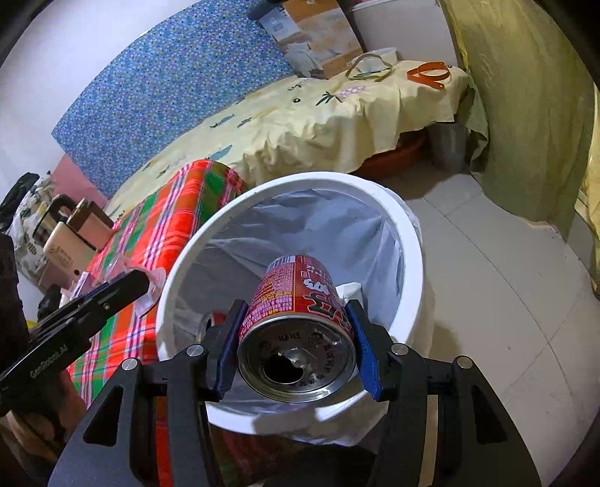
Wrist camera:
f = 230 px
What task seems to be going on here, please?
A gripper seems to be putting a drink can into a lined waste bin.

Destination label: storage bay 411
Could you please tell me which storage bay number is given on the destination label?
The destination label gives storage bay 411.

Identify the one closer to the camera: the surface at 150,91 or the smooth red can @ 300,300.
I'd say the smooth red can @ 300,300.

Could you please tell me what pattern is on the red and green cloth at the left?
The cloth has a plaid pattern of crossing coloured stripes.

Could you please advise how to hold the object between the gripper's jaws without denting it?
Gently, by its sides

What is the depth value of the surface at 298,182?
Looks like 24.0 cm.

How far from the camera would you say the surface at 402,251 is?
13.7 cm.

